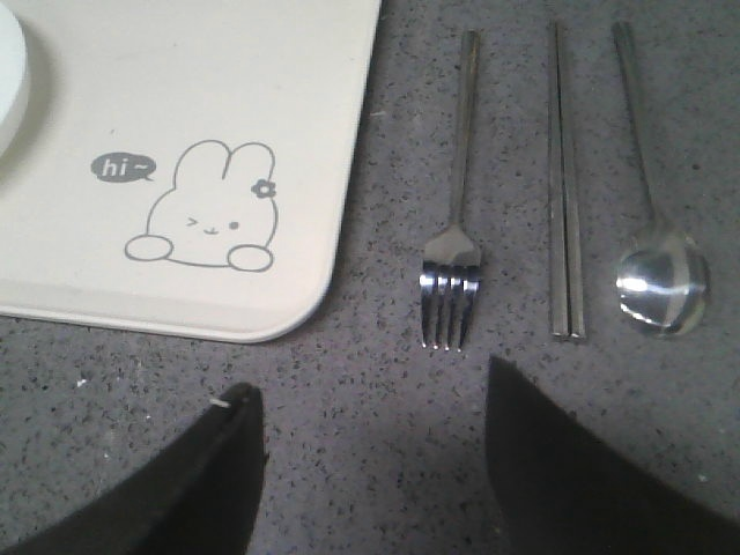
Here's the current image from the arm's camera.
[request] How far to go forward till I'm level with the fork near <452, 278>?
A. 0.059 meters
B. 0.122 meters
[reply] B. 0.122 meters
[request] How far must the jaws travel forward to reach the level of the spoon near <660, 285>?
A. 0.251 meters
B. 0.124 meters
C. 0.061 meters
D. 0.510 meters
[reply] B. 0.124 meters
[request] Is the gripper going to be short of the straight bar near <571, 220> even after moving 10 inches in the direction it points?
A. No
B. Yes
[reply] A. No
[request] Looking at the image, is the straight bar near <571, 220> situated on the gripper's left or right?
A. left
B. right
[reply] B. right
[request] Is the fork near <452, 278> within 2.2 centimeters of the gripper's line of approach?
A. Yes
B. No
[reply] B. No
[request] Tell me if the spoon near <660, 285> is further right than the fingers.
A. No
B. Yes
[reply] B. Yes
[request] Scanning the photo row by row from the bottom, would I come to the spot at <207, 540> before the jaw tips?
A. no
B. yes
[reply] B. yes
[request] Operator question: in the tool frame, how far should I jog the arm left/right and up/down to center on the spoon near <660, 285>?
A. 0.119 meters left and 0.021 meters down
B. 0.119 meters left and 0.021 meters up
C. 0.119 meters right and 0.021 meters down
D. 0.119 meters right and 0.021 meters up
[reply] C. 0.119 meters right and 0.021 meters down
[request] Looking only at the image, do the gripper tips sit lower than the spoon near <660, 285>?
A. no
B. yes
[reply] B. yes
